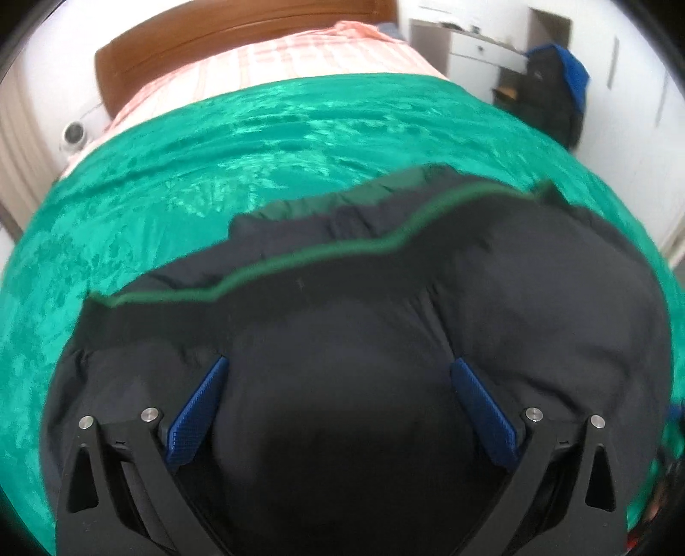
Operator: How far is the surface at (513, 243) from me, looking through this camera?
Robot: 10.1 cm.
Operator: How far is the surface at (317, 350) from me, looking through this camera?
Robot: 10.4 cm.
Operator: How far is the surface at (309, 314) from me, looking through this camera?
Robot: 11.5 cm.
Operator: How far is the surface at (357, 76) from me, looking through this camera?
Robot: 60.0 cm.
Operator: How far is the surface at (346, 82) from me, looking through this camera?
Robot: 54.6 cm.
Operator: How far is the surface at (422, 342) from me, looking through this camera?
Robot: 10.8 cm.
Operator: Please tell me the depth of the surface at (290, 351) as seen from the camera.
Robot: 10.5 cm.
